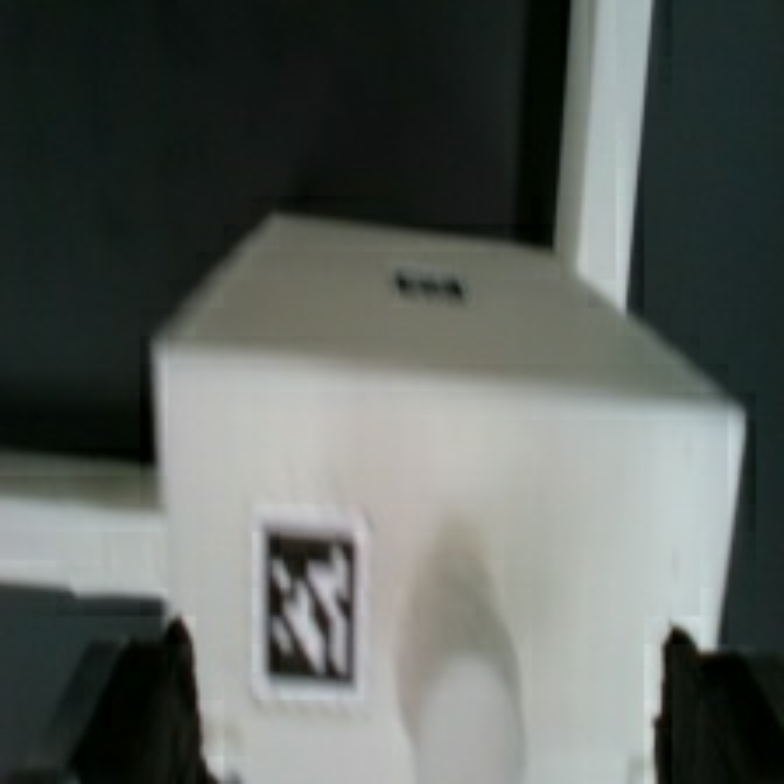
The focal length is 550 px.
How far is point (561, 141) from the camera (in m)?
0.23
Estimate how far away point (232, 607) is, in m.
0.12
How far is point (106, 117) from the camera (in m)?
0.23
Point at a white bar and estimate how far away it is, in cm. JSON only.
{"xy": [614, 159], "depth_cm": 20.5}
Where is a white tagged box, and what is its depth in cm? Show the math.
Pixel: (421, 421)
Edges: (162, 500), (736, 500)
Apparent span = 736 - 162 = 574 px
Physical span ≈ 11.7 cm
Depth = focal length * physical span / apparent span = 550 * 11.7 / 574 = 11.2 cm
